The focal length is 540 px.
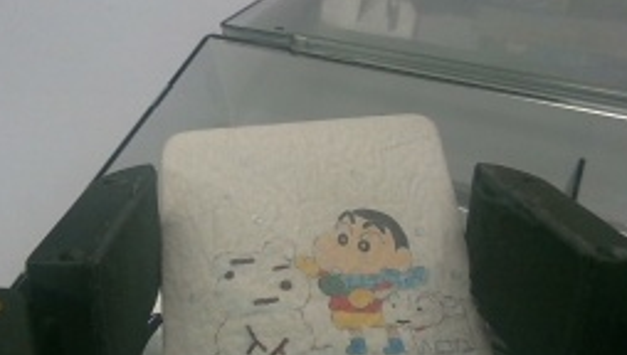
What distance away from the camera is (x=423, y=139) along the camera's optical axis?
0.10m

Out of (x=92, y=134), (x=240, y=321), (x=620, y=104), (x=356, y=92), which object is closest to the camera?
(x=240, y=321)

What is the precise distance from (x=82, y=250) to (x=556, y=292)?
0.06 metres

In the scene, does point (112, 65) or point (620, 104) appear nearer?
point (620, 104)

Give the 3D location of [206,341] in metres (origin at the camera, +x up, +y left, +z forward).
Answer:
(-0.026, 0.017, 0.083)

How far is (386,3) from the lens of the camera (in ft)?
0.82

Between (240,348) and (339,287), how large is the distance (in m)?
0.02

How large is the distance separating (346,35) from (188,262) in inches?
6.72

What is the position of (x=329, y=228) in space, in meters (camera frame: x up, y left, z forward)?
(-0.009, -0.003, 0.093)

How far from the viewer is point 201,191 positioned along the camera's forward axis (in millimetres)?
94

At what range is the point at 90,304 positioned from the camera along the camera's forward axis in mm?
64

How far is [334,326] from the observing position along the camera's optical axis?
86 millimetres

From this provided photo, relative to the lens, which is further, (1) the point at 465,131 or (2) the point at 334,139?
(1) the point at 465,131

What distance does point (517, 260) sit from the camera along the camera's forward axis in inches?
3.19

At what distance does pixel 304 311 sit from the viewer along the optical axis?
0.09 m

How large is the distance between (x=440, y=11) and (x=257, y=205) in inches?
7.05

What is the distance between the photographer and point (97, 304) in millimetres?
64
